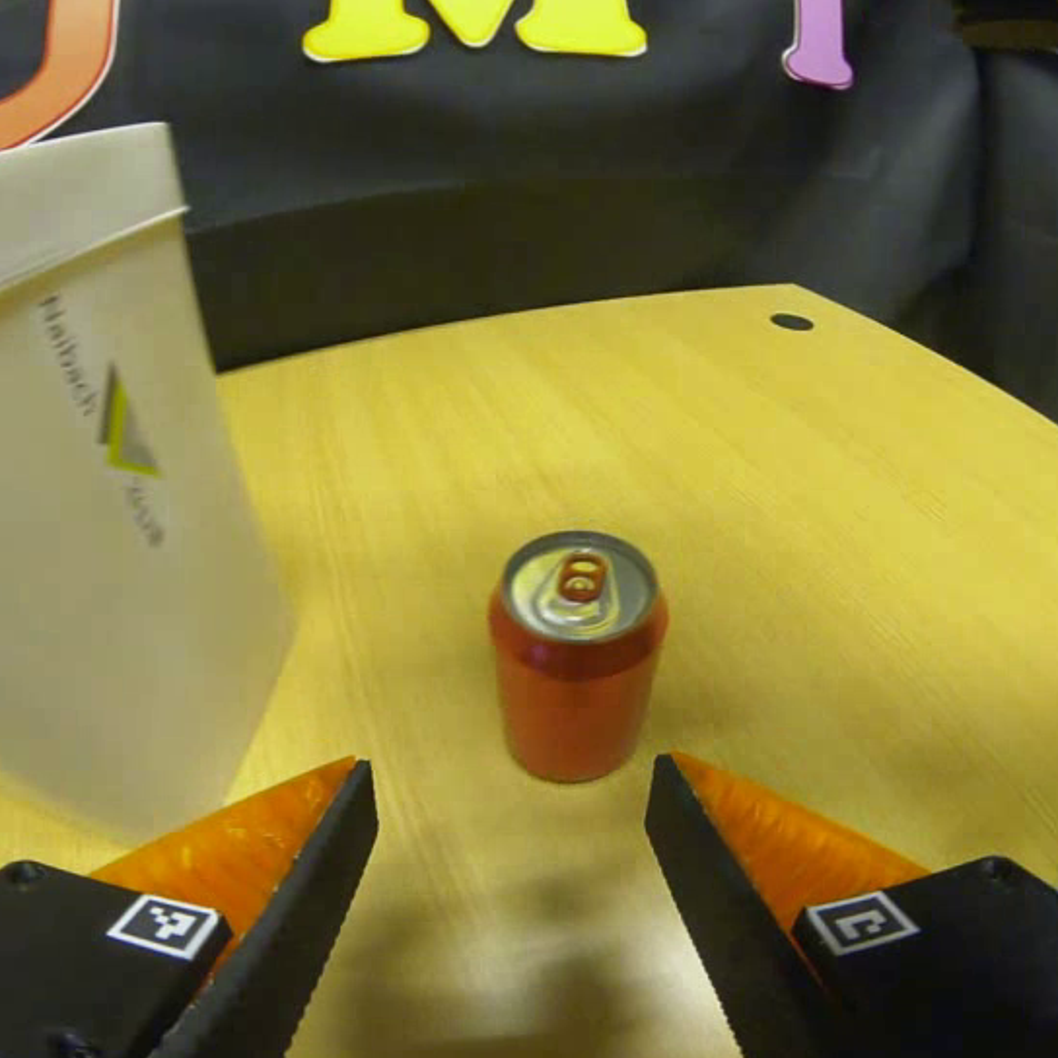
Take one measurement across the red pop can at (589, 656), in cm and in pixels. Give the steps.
Physical size ≈ 5.1 cm
Opposite edges: (494, 656), (656, 656)
Size in pixels = 656 - 494 = 162 px
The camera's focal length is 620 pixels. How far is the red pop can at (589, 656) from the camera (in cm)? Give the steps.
Distance = focal length * physical size / size in pixels = 620 * 5.1 / 162 = 19.5 cm
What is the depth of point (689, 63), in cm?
48.6
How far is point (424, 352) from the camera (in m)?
0.591
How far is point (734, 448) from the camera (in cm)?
44.0
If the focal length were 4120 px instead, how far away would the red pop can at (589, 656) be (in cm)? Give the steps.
Distance = focal length * physical size / size in pixels = 4120 * 5.1 / 162 = 129.7 cm
